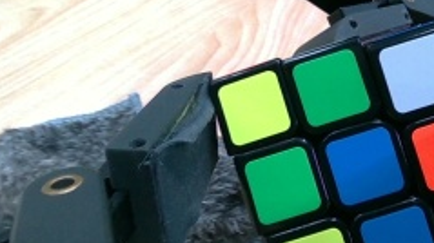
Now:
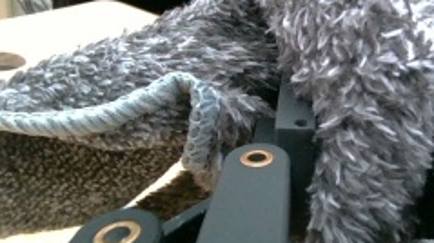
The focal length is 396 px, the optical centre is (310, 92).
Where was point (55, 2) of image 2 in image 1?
out of view
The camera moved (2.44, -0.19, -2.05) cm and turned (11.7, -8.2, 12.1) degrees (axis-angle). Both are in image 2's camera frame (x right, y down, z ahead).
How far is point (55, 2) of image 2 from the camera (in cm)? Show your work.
In image 1: out of view, so can't triangulate
Estimated depth: about 140.2 cm
